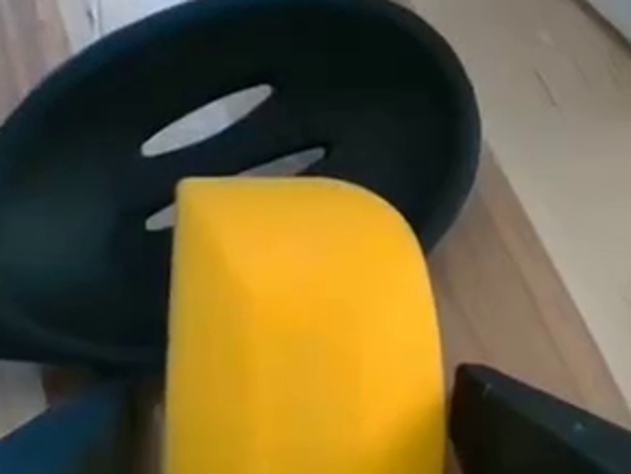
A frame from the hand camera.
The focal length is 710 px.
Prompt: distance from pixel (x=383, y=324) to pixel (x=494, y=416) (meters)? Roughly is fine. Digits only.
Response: 0.02

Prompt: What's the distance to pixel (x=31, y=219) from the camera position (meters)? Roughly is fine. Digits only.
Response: 0.11

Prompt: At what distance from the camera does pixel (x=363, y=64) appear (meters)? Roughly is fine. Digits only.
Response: 0.12

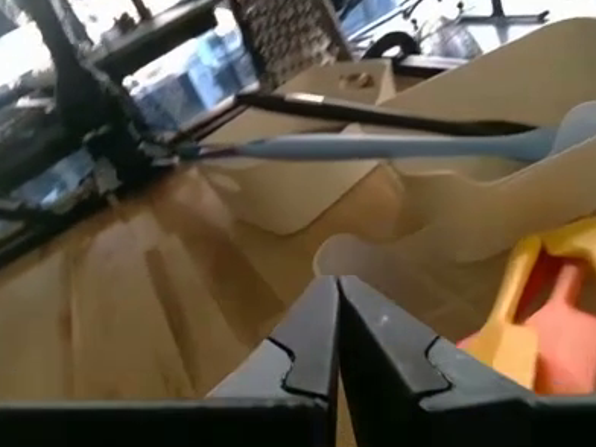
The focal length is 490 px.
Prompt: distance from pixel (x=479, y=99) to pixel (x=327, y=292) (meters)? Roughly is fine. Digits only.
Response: 0.36

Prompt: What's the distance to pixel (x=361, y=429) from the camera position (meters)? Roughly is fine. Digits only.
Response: 0.09

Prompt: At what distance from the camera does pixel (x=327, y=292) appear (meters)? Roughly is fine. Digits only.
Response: 0.09

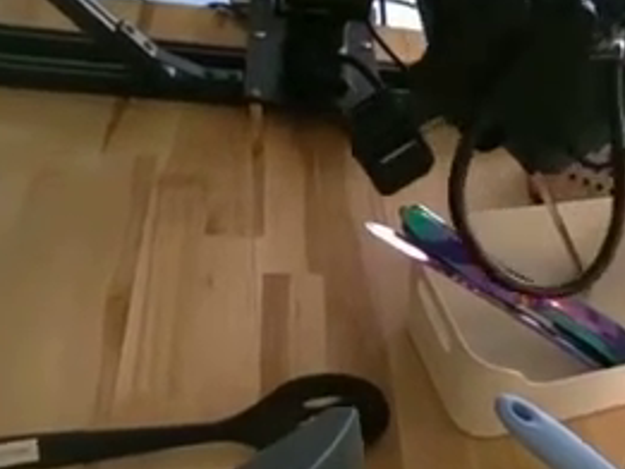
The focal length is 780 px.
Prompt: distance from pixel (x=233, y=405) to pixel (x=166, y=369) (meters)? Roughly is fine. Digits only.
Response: 0.05

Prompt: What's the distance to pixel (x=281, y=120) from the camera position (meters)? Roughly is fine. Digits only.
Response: 0.76

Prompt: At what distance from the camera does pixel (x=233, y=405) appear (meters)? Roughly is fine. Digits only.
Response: 0.51

